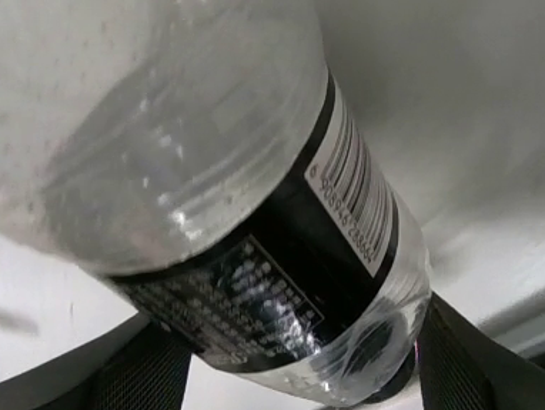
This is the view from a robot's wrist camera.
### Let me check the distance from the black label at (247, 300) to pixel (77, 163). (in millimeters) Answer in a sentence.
In the real scene, the black label at (247, 300) and pixel (77, 163) are separated by 31 mm, point to point.

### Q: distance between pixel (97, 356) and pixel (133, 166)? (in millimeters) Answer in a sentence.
The actual distance between pixel (97, 356) and pixel (133, 166) is close to 37 mm.

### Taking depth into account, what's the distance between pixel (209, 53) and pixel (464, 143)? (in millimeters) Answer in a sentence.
Taking depth into account, pixel (209, 53) and pixel (464, 143) are 81 mm apart.

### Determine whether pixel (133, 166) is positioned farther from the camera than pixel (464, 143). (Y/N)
N

